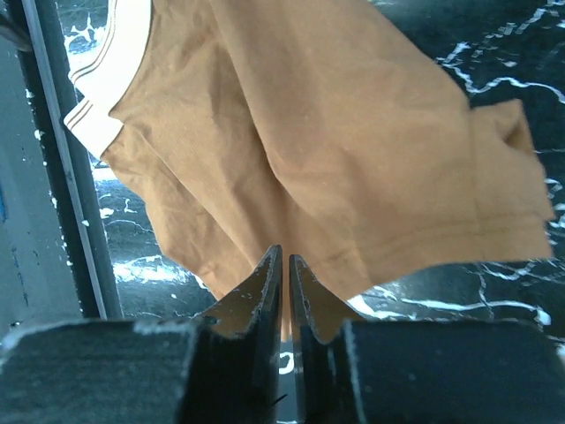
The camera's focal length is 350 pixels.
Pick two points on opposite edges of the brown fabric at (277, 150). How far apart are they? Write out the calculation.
Real size ≈ 23.0 cm
Edges: (107, 150), (532, 150)
Apparent size = 532 - 107 = 425 px
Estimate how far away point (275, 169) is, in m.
0.169
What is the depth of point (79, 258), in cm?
27.4
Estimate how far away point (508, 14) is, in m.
0.140
